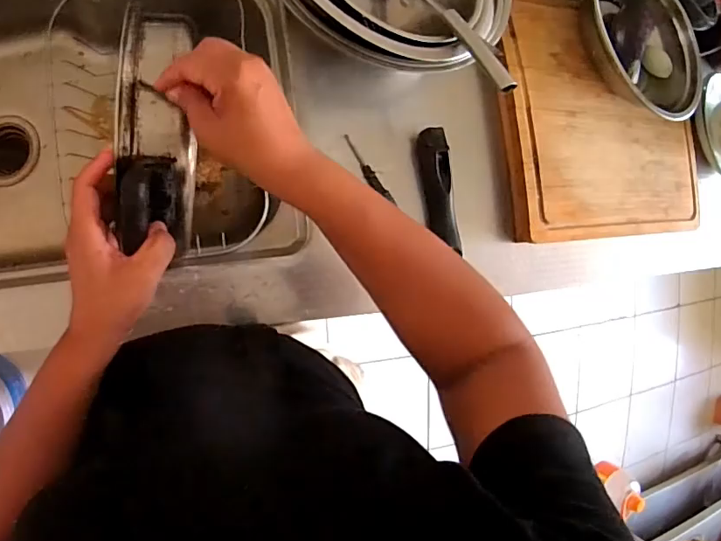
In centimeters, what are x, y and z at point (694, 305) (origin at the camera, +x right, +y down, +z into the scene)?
(153.7, 11.5, 206.8)

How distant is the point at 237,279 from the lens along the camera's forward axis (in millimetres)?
568

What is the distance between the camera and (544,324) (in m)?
1.718

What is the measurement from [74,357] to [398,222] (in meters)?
0.241

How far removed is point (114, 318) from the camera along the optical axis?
0.332 m

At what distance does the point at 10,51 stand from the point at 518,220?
0.793 metres

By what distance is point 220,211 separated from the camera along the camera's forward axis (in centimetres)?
61.7

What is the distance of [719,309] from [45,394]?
2668mm

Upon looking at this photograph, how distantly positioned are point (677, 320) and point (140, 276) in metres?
2.297

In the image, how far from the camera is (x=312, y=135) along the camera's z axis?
0.587 m

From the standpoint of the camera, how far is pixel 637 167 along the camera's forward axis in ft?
2.320

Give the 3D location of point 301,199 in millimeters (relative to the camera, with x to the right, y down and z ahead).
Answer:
(-38, -46, 343)

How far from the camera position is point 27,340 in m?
0.500

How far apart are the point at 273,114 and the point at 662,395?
223.9cm

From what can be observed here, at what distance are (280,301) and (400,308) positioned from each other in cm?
25.1

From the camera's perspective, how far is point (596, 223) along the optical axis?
691 mm

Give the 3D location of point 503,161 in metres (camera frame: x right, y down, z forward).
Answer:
(0.192, -0.140, 0.672)

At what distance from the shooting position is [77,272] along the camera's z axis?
13.15 inches
